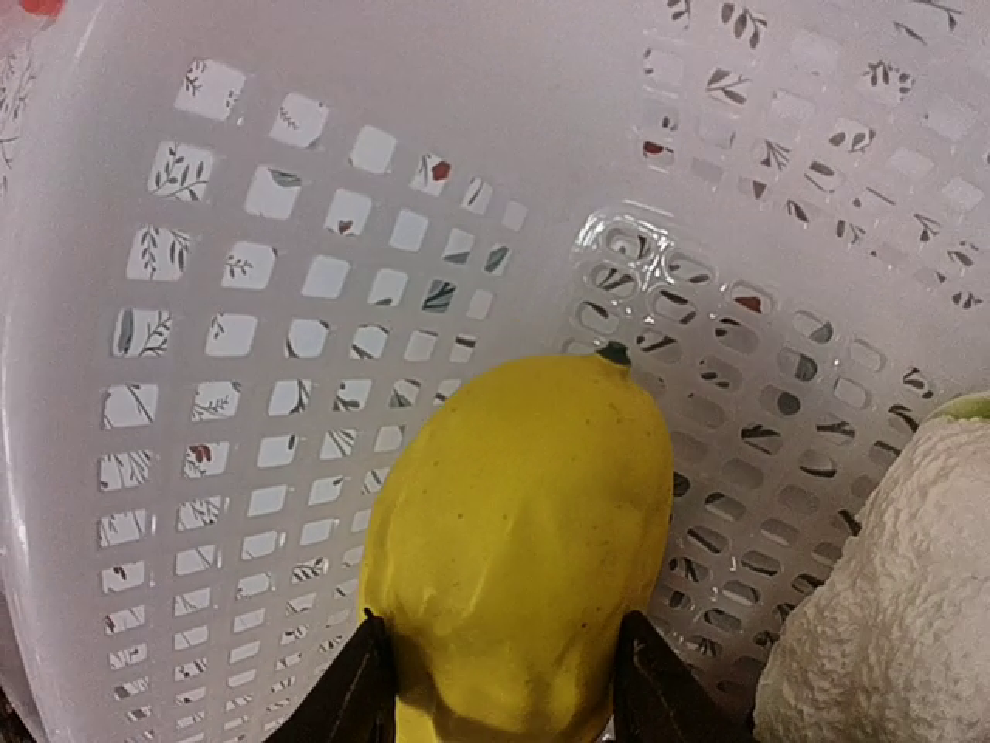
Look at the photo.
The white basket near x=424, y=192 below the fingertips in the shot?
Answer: no
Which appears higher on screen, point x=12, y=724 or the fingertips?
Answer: the fingertips
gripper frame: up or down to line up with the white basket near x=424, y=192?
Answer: up
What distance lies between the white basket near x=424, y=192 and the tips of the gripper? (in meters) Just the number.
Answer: 0.083
